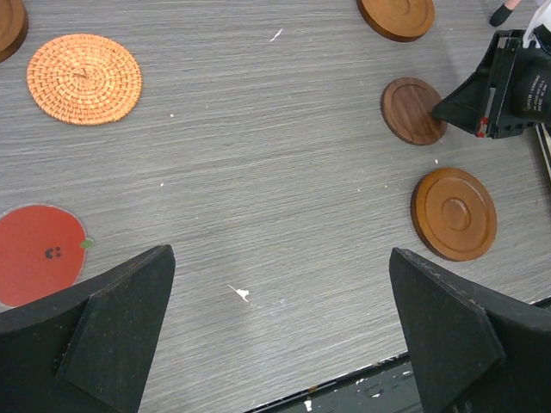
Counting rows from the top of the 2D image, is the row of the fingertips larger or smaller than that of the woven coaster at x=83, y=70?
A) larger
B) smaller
A)

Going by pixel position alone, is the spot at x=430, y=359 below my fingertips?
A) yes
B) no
A)

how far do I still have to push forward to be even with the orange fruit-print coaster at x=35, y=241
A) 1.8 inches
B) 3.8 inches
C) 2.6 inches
B)

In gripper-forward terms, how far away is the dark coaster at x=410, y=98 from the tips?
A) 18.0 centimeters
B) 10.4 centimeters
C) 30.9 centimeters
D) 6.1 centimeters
C)

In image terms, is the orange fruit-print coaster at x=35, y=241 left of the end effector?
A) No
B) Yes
B)

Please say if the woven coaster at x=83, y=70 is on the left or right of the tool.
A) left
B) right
A)

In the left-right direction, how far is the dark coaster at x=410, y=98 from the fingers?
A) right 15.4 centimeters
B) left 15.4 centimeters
A)

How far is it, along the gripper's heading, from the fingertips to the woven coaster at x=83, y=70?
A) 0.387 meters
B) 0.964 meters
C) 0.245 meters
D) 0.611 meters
C)

